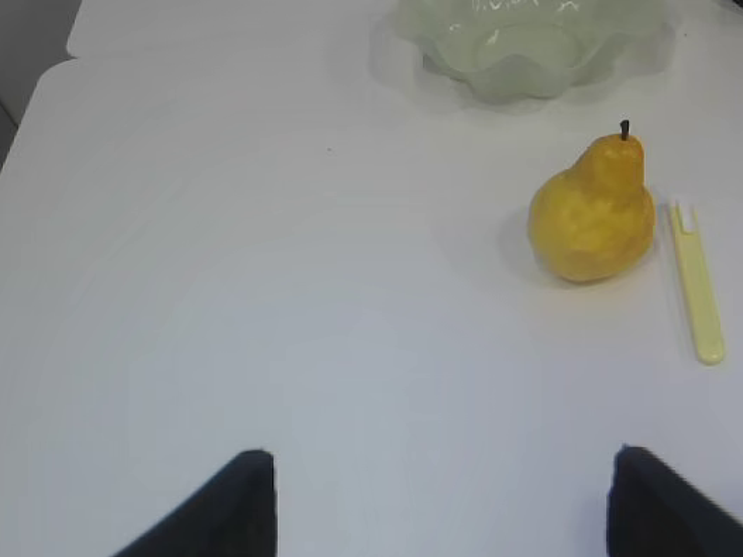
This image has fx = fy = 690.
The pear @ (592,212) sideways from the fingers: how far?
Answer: The sideways correction needed to align the end effector with the pear @ (592,212) is 0.089 meters right.
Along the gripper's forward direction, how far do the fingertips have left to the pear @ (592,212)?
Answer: Counting only the direction the gripper points, the pear @ (592,212) is ahead of the jaw tips by 0.288 meters.
